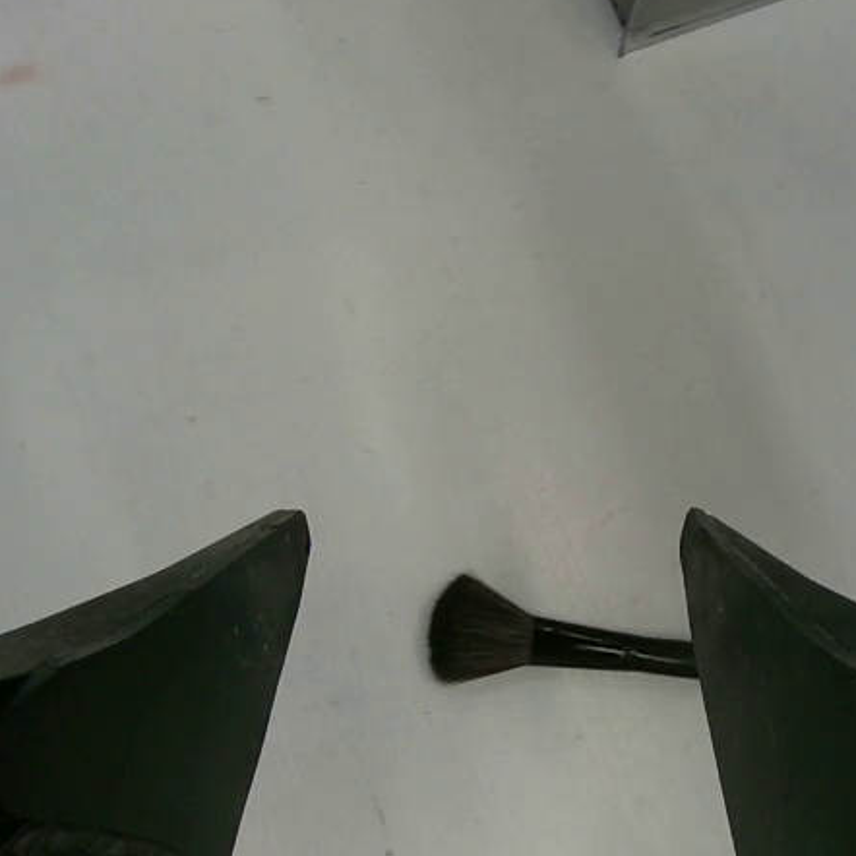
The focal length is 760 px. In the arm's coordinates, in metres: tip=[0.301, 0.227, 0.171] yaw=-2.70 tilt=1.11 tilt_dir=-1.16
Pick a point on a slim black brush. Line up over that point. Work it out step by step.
Slim black brush: at (483, 636)
Spot straight below the gripper: (484, 575)
Offset right in the image ≈ 0.000 m
Offset up in the image ≈ -0.023 m
Image right, in the arm's axes = (cos(yaw), sin(yaw)) = (cos(-2.70), sin(-2.70)) = (-0.904, -0.427)
Image up, in the arm's axes = (-sin(yaw), cos(yaw)) = (0.427, -0.904)
Move = offset right × image right + offset up × image up = 0.000 × (-0.904, -0.427) + (-0.023) × (0.427, -0.904) = (-0.010, 0.021) m
Target = tip + move = (0.301, 0.227) + (-0.010, 0.021) = (0.291, 0.248) m
Length of the move = √((-0.010)² + 0.021²) = 0.023 m
Lined up before the move (within 0.02 m)? 0.023 ≥ 0.02, so no
